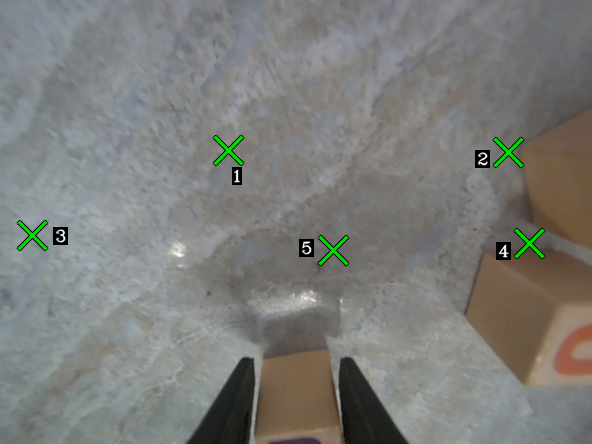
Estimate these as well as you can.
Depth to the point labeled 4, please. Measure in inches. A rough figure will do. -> 4 inches
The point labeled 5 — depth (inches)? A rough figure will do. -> 4 inches
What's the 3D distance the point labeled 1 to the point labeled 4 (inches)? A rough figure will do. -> 4 inches
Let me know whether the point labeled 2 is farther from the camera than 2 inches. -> Yes
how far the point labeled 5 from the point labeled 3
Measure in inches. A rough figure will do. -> 4 inches
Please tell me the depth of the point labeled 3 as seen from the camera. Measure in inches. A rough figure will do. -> 3 inches
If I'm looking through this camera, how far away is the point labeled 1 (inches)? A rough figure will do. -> 3 inches
